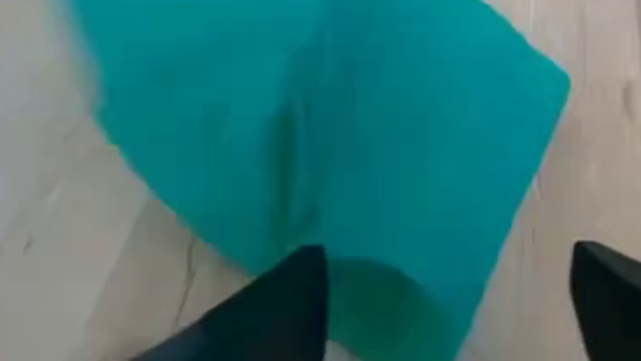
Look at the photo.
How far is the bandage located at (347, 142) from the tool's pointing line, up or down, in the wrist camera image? 1.6 cm up
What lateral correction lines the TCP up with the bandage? 2.2 cm to the left
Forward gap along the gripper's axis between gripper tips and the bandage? 3.2 cm
